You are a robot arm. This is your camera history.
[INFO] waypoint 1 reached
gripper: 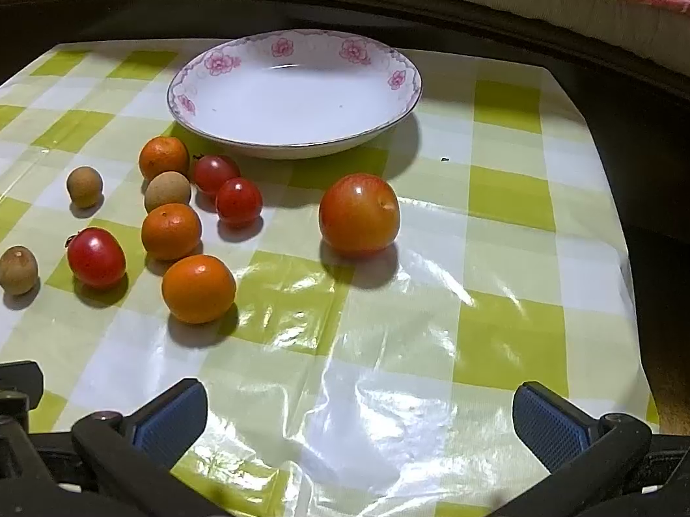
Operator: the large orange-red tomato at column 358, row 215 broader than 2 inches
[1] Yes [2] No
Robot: [2]
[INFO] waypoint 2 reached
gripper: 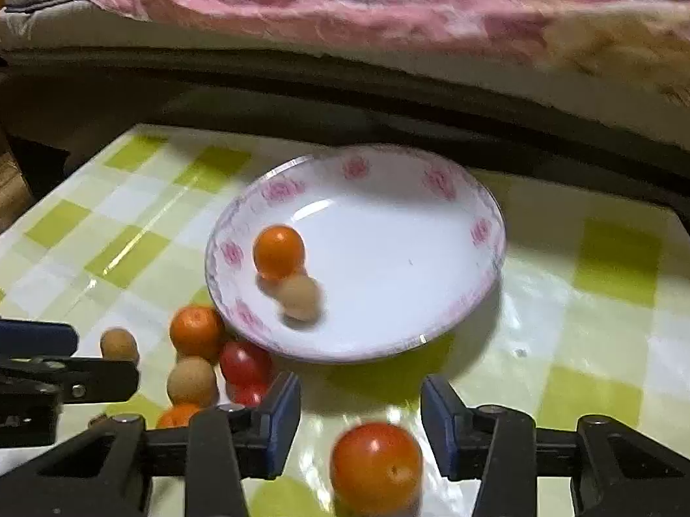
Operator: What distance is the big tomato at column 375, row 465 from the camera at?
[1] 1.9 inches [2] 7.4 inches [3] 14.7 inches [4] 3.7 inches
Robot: [2]
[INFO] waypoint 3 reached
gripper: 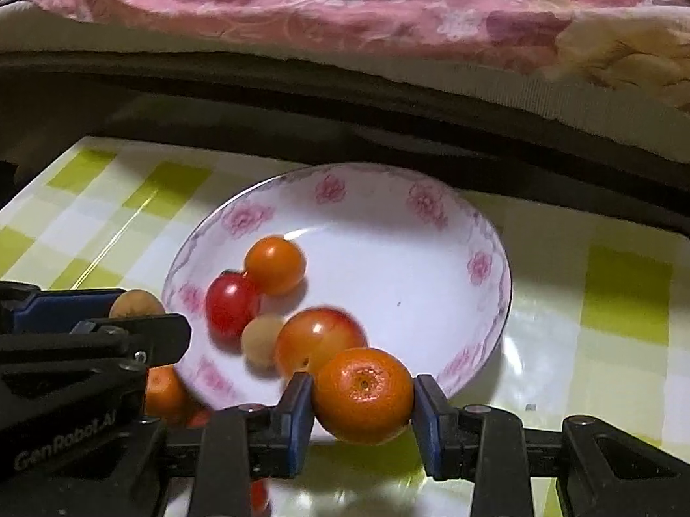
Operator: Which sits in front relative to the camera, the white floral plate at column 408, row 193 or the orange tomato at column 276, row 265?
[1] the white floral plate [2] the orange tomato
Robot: [2]
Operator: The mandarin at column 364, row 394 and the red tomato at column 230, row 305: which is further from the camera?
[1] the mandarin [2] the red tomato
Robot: [2]
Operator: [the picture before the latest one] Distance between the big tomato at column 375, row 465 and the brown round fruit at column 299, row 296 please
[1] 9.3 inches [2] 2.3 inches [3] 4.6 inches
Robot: [3]
